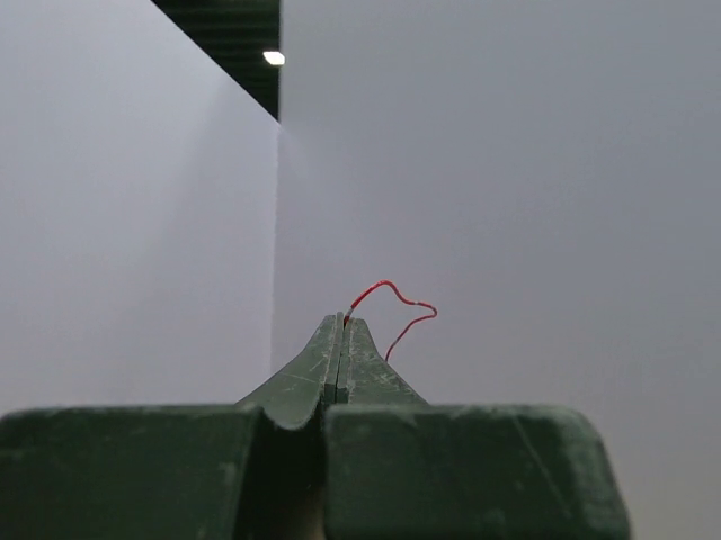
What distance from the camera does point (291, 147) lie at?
77.7cm

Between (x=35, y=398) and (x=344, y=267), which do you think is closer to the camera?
(x=35, y=398)

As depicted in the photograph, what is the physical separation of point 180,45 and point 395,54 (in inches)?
14.29

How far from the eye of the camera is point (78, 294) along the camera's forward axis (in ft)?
1.280

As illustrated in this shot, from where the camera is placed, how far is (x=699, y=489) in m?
0.696

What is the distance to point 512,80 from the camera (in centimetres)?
71.0

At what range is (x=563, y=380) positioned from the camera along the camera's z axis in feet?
2.331

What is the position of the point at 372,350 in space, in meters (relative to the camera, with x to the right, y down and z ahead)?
(0.002, 0.018, 0.110)

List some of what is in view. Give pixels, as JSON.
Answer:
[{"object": "ceiling light", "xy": [270, 57]}]

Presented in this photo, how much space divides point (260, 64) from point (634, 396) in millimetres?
3264

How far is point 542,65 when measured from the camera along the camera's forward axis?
701mm

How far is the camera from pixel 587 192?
68.7 centimetres

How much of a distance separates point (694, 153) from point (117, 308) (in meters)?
0.804

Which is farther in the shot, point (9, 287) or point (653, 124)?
point (653, 124)

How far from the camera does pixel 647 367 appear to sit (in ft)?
2.255

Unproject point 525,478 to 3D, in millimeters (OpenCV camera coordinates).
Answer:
(11, 14, 30)

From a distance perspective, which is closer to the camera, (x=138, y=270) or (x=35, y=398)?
(x=35, y=398)

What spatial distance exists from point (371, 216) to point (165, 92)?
14.25 inches
